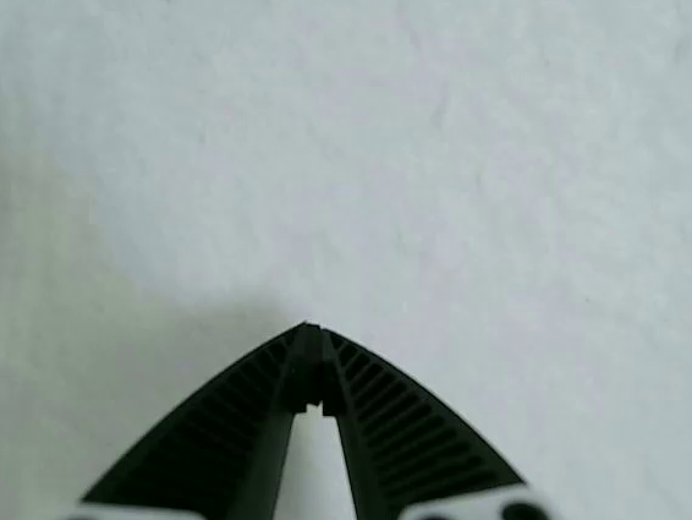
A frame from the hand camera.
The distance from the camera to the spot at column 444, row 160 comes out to 148 mm.
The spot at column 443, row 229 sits 145 mm from the camera.
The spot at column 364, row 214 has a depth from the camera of 148 mm.
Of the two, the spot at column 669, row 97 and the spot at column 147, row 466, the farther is the spot at column 669, row 97.
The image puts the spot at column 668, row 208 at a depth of 142 mm.
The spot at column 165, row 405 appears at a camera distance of 144 mm.
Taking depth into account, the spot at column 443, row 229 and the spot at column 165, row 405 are 86 mm apart.
